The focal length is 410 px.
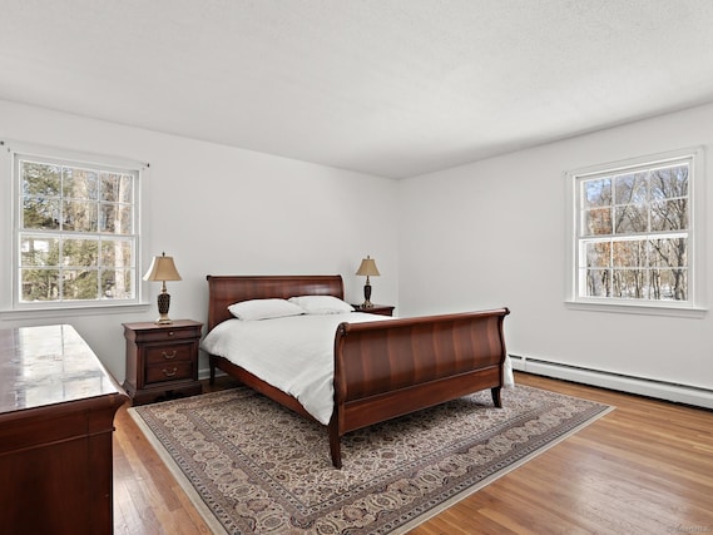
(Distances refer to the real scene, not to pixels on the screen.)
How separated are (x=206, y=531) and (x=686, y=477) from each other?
2484mm

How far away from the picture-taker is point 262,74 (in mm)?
2817

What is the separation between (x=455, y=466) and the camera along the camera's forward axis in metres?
2.33

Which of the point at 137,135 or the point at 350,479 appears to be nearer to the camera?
the point at 350,479

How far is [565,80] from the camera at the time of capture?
2.92 metres

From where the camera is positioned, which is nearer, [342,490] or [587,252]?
[342,490]

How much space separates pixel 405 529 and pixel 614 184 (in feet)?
12.3

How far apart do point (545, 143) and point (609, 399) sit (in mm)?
2593

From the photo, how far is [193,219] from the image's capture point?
13.7ft

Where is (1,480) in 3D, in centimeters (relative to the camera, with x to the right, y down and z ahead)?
(-77, 46, 87)

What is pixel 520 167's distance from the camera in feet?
15.2

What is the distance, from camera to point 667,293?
3.71 metres

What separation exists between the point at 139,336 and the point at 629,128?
4732 millimetres

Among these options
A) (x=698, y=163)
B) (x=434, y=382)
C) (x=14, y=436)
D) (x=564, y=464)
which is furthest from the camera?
(x=698, y=163)

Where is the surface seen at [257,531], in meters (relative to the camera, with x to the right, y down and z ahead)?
(-0.42, 1.13, 1.74)

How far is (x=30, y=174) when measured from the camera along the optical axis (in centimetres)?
346

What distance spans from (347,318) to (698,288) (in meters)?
3.00

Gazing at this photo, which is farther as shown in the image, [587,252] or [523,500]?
[587,252]

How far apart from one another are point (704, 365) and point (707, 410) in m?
0.36

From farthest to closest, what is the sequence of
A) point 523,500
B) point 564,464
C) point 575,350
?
1. point 575,350
2. point 564,464
3. point 523,500

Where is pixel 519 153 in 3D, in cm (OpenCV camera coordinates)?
(184, -129, 465)

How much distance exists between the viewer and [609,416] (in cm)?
319

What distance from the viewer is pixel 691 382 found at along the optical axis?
3.47 meters
